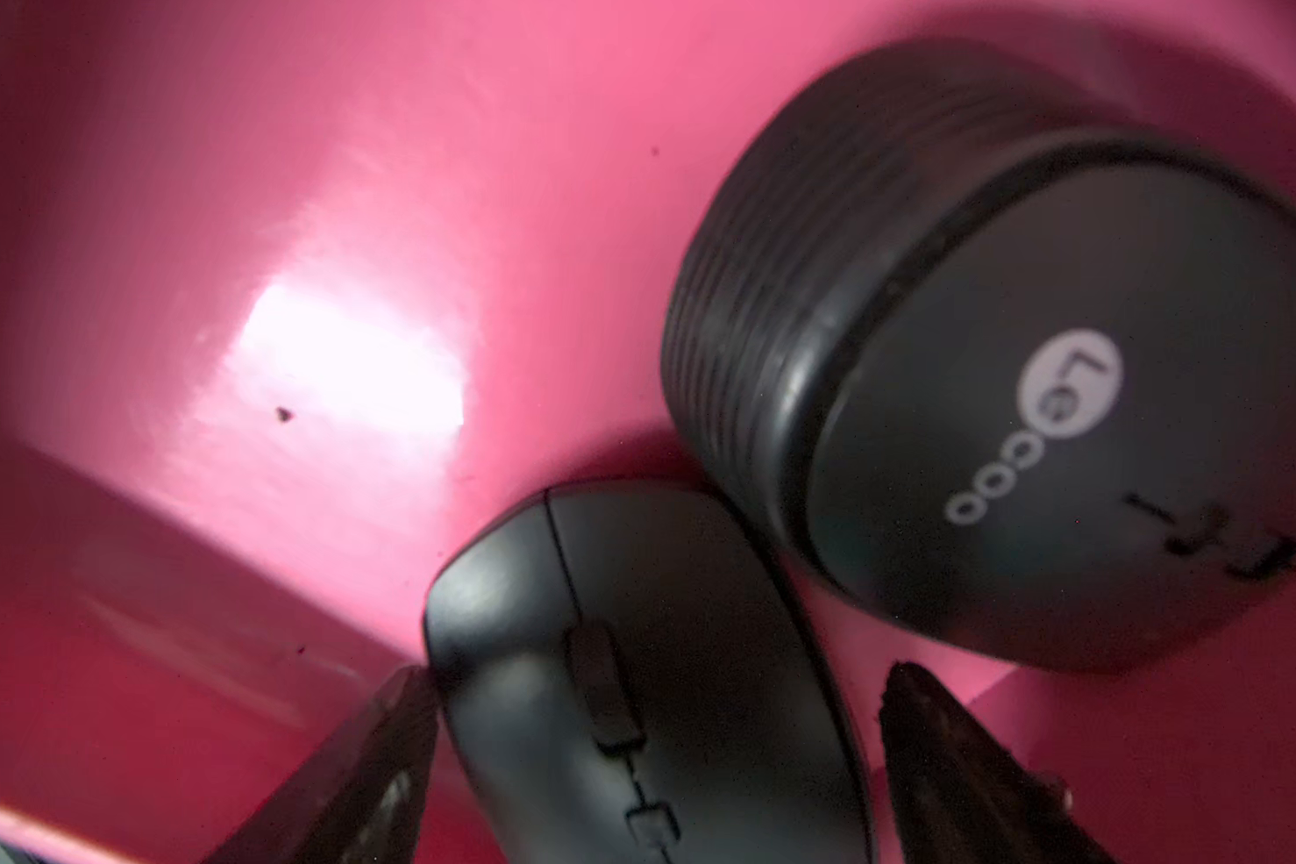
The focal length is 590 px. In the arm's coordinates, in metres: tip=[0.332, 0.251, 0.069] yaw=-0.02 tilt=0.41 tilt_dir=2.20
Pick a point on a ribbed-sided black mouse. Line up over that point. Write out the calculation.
Ribbed-sided black mouse: at (1049, 407)
Going straight down, the gripper lands at: (655, 692)
Gap right in the image ≈ 0.045 m
Gap up in the image ≈ 0.051 m
Image right, in the arm's axes = (cos(yaw), sin(yaw)) = (cos(-0.02), sin(-0.02)) = (1.000, -0.020)
Image up, in the arm's axes = (-sin(yaw), cos(yaw)) = (0.020, 1.000)
Move = gap right × image right + gap up × image up = 0.045 × (1.000, -0.020) + 0.051 × (0.020, 1.000) = (0.046, 0.050) m
New position = tip + move = (0.332, 0.251) + (0.046, 0.050) = (0.378, 0.301) m
Distance to move = √(0.046² + 0.050²) = 0.068 m
Lined up already (within 0.02 m)? 0.068 ≥ 0.02, so no
